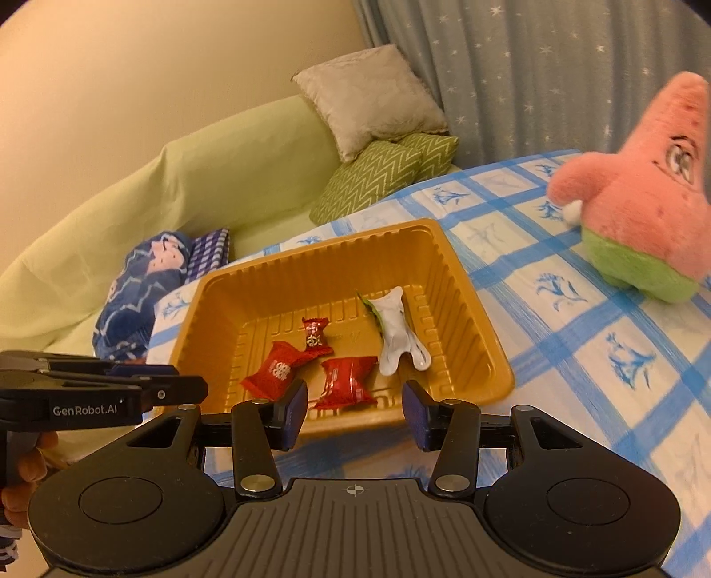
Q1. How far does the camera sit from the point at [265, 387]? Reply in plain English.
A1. The depth at the point at [265, 387] is 290mm.

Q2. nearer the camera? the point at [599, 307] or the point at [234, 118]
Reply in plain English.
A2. From the camera's viewpoint, the closer of the point at [599, 307] and the point at [234, 118] is the point at [599, 307].

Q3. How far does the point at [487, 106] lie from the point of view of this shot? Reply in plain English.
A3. Measured from the camera, the point at [487, 106] is 843mm away.

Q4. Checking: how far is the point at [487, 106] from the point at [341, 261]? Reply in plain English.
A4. distance from the point at [487, 106] to the point at [341, 261] is roughly 876mm

